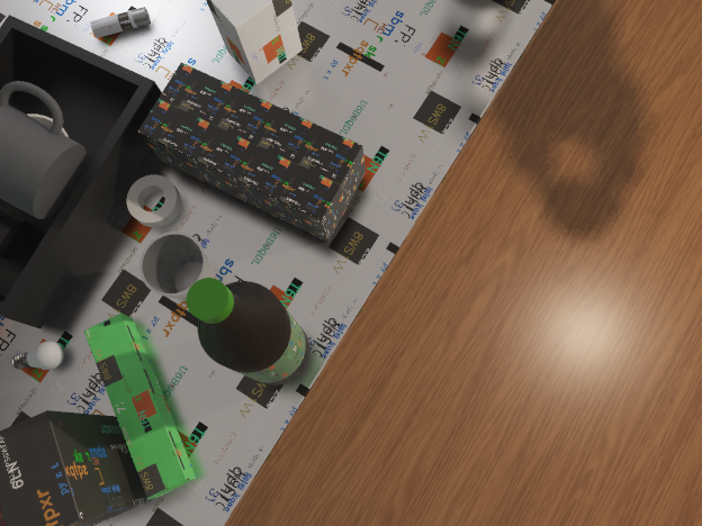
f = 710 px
Checking: how far is the battery at (x=120, y=23) from my camera right now?

34.8 in

If I drew a straight line from the point at (x=56, y=91) to the box at (x=140, y=406), how long would it be?

16.2 in

Is it the box at (x=140, y=406) or the point at (x=503, y=488) that's closer to the camera?

The box at (x=140, y=406)

Out of the point at (x=595, y=161) and the point at (x=335, y=119), which is closer in?

The point at (x=335, y=119)

Along the viewing direction, how far away is the point at (x=56, y=91)?

34.7 in

Quick one: the point at (x=588, y=281) nearer the lens than the point at (x=241, y=16)?

No

Distance of the cup at (x=173, y=264) from the lens?

31.5 in

For this image, determine the depth of the point at (x=303, y=208).

29.3 in

